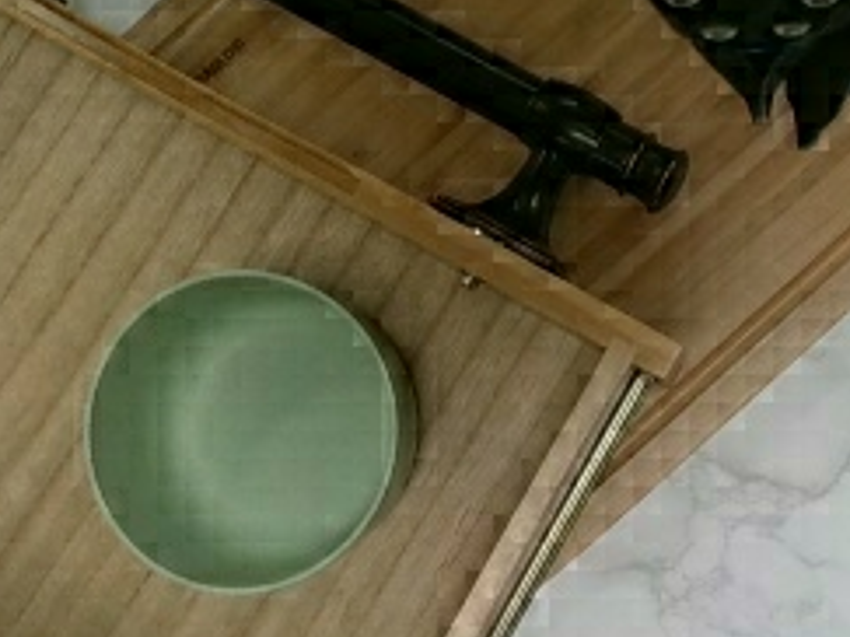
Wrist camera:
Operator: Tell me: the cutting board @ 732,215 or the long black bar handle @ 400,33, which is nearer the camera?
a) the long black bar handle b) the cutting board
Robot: a
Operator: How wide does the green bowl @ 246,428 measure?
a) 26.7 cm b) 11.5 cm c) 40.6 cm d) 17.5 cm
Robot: b
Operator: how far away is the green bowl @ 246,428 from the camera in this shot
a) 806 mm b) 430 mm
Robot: b
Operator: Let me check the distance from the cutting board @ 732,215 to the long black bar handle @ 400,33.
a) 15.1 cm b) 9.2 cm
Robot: a
